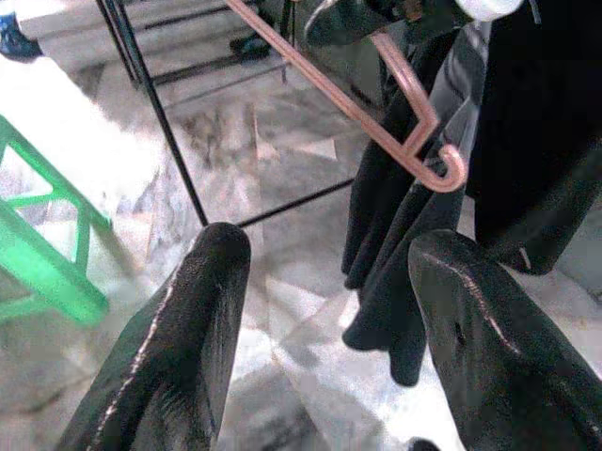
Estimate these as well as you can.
Find how much deeper pixel (x=588, y=301) is than pixel (x=366, y=394) in this image. (Unit: m) Digits only. 0.12
How far is it from pixel (x=588, y=301) over to pixel (x=366, y=394), in m? Digits only. 0.57
what is distance of pixel (x=205, y=147) to the camera
(Unit: m) Digits only. 1.19
